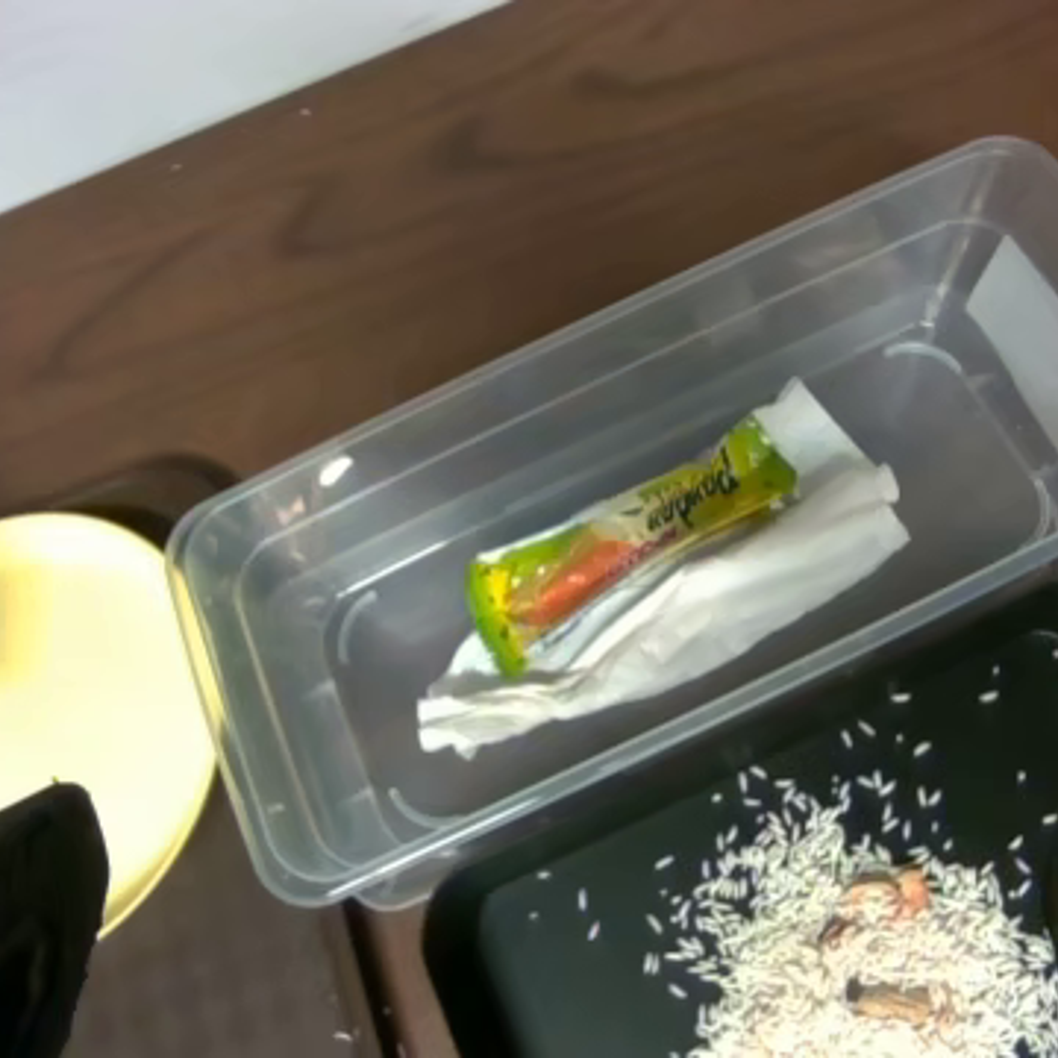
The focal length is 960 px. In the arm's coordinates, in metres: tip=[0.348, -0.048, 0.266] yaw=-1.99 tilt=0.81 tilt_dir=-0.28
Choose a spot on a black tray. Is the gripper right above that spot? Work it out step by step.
Black tray: pixel (548, 988)
Spot straight below the gripper: (672, 893)
Offset right in the picture ≈ -0.046 m
Offset up in the picture ≈ -0.032 m
Picture right, in the arm's axes = (cos(yaw), sin(yaw)) = (cos(-1.99), sin(-1.99)) = (-0.407, -0.913)
Picture up, in the arm's axes = (-sin(yaw), cos(yaw)) = (0.913, -0.407)
Move = offset right * picture right + offset up * picture up = -0.046 * (-0.407, -0.913) + (-0.032) * (0.913, -0.407) = (-0.010, 0.055) m
Target = tip + move = (0.348, -0.048) + (-0.010, 0.055) = (0.338, 0.007) m
Length of the move = sqrt((-0.010)^2 + 0.055^2) = 0.056 m
Lined up (within 0.02 m)? 0.056 >= 0.02, so no
